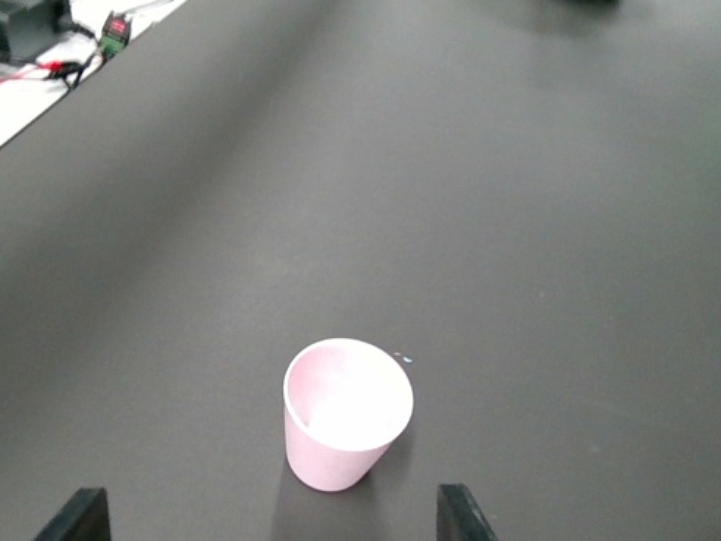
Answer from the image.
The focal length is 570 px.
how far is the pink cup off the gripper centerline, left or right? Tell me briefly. To be in line with the pink cup, the fingertips should slide 3.4 cm right.
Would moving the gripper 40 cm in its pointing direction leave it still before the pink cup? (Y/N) N.
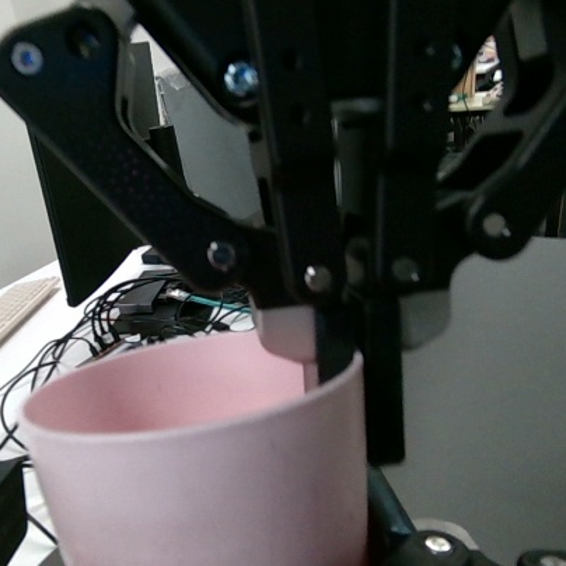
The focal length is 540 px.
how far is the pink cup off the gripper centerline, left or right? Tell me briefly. To be in line with the pink cup, the fingertips should slide 0.7 cm right.
